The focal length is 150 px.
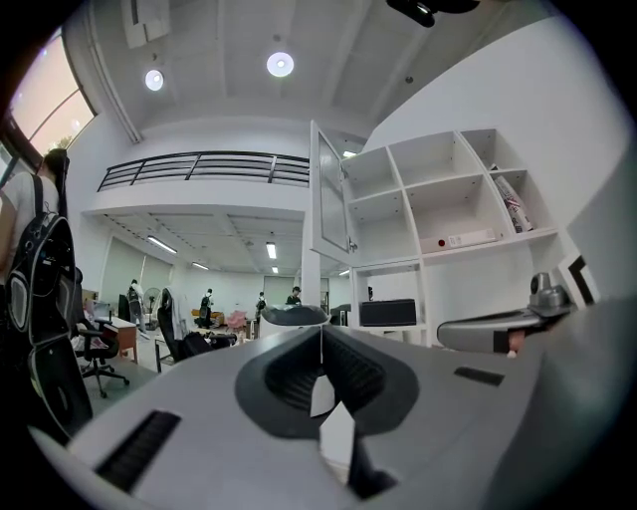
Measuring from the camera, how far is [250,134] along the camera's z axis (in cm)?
268.0

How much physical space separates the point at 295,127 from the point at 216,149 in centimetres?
182.5

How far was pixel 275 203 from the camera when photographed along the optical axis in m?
2.065

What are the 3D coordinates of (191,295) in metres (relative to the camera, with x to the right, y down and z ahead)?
(-5.285, 1.670, 4.981)

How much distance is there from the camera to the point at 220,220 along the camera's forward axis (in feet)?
8.031

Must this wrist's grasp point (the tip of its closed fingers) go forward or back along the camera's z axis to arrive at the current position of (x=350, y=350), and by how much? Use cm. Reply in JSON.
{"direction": "back", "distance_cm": 3.4}

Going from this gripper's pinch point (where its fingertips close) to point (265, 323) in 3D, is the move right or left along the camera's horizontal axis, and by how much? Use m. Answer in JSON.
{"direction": "left", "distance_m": 0.401}

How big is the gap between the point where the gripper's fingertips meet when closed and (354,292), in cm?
52.4

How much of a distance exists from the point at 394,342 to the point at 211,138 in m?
4.283

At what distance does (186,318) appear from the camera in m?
0.914

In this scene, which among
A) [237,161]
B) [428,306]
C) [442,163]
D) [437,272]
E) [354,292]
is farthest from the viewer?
[237,161]

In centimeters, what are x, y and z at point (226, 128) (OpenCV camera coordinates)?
(-219.4, -295.5, 256.9)

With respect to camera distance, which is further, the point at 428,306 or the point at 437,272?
the point at 437,272

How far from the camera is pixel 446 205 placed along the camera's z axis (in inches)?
26.07

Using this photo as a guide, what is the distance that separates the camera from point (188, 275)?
5.113 meters

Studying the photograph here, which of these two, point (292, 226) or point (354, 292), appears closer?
point (354, 292)

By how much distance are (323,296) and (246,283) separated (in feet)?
10.371

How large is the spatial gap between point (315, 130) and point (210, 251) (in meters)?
5.021

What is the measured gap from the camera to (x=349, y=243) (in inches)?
25.32

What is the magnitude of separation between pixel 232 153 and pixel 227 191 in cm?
111.6

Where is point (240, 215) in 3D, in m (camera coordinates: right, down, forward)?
(-1.504, -0.741, 2.602)

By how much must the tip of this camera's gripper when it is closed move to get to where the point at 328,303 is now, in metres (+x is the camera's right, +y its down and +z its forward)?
(0.330, 1.803, 5.479)

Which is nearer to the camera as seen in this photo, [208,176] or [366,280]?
[366,280]

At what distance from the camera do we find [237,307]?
17.625 feet

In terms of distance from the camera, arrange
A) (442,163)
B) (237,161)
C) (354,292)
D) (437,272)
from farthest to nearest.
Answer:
1. (237,161)
2. (437,272)
3. (442,163)
4. (354,292)

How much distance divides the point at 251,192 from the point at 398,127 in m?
2.257

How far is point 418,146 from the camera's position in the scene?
645mm
